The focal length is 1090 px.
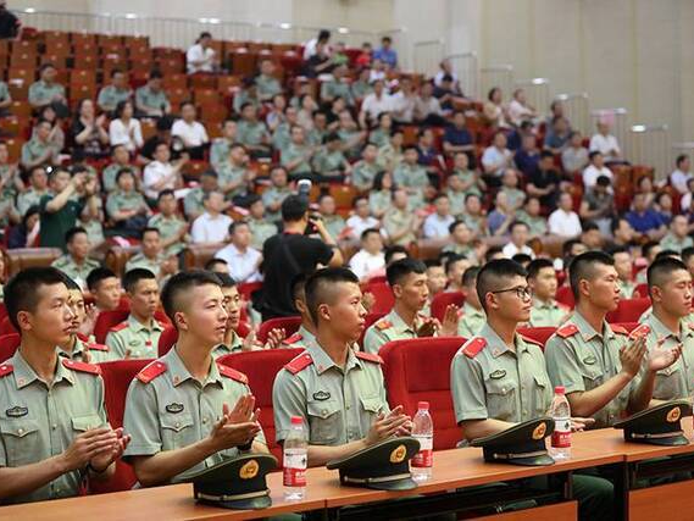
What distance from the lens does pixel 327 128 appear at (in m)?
14.1

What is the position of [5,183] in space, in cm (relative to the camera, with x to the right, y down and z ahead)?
(-333, -75, 1060)

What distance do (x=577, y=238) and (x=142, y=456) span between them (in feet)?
27.9

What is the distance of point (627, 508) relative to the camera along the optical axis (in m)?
3.99

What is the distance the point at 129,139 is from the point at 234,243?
3.35 m

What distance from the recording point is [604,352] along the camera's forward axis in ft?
16.7

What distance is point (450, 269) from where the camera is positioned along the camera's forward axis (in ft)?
29.3

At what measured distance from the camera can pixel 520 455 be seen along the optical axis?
12.5 ft

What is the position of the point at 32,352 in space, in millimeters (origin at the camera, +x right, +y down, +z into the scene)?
(-1098, 319, 3796)

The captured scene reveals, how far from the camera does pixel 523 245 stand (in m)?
11.0

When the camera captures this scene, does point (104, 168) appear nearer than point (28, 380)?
No

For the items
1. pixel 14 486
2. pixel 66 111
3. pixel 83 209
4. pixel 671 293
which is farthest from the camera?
pixel 66 111

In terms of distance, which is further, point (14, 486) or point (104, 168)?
point (104, 168)

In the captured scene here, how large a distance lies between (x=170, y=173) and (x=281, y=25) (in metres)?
6.93

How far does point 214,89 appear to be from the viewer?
49.3 ft

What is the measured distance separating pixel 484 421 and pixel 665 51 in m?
13.1

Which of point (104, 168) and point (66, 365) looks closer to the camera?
point (66, 365)

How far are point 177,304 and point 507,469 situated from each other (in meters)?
1.34

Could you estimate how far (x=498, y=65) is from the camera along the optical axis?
56.4 ft

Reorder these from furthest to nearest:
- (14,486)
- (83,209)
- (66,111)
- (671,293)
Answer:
(66,111)
(83,209)
(671,293)
(14,486)

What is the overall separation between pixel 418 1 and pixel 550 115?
3167mm

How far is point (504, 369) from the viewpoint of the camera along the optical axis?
4.59 meters

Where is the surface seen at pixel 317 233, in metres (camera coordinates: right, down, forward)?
(-0.20, -0.18, 7.51)
